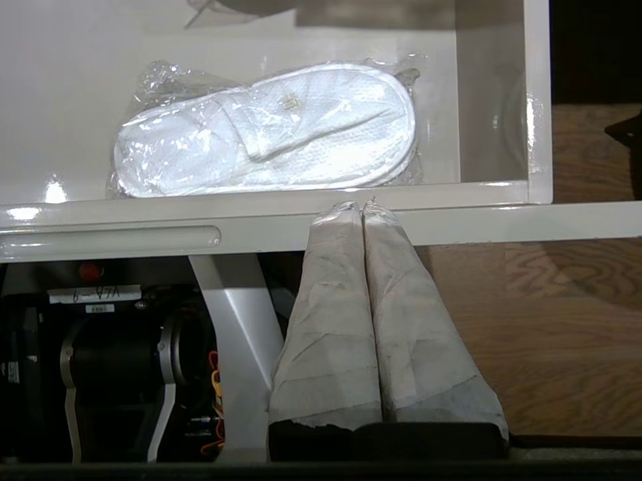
- What's the distance to the spot at 287,40 from the camera position in centimetres?
= 40.1
- What's the distance to the spot at 368,119 from the camera position in centimetres?
= 36.5
- What's the distance to the spot at 503,292 from the camera position in centimetres?
= 78.9
- What's the distance to the spot at 354,48 from the camera position in centimetres?
= 39.8
- What's the distance to the spot at 229,363 from the camera position in centimetres?
= 55.9
- What's the distance to the spot at 272,282 from the camera position in centimetres?
= 58.5
